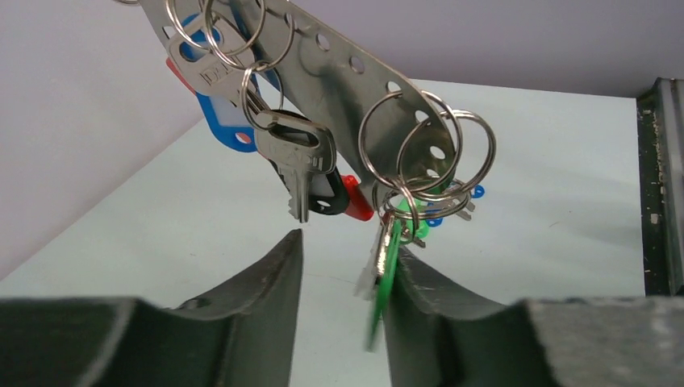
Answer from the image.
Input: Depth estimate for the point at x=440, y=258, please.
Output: 37.6 cm
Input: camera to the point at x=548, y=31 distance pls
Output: 55.1 cm
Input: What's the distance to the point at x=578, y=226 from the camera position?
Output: 37.6 cm
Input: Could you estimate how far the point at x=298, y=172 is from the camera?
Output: 12.6 cm
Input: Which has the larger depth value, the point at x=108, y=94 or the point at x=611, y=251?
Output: The point at x=108, y=94
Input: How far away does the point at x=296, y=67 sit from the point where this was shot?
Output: 11.9 cm
